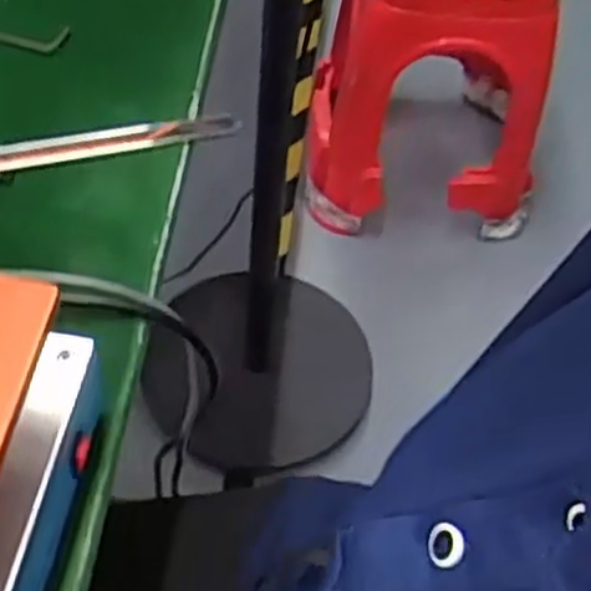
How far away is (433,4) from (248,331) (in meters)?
0.516

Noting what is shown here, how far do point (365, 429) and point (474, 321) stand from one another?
0.237 meters

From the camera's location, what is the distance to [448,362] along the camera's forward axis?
4.301ft

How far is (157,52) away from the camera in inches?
25.27

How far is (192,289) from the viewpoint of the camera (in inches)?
53.16

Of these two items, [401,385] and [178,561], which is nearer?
[178,561]

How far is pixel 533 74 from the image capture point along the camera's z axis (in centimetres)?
135.7

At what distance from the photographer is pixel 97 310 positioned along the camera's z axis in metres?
0.495

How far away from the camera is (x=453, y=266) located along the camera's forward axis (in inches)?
57.62

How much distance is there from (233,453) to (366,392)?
20.8 centimetres

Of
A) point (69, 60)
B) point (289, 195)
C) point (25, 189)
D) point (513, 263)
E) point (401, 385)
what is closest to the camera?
point (25, 189)

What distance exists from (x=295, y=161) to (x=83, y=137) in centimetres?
109.1

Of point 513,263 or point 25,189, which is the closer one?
point 25,189

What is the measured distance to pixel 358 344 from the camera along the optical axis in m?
1.336

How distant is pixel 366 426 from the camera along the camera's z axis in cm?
126.4

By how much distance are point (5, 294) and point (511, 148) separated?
3.956 ft

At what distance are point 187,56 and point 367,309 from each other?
30.74 inches

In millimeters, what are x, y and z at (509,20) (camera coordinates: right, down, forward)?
(288, -371, 1254)

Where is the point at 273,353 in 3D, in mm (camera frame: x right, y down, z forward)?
(-32, 84, 1326)

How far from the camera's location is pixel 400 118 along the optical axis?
5.343ft

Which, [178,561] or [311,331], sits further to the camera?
[311,331]

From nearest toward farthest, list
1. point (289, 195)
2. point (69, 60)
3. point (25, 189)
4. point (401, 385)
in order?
point (25, 189), point (69, 60), point (401, 385), point (289, 195)

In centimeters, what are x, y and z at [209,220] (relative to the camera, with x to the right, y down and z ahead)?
(-10.8, -9.4, 116.0)
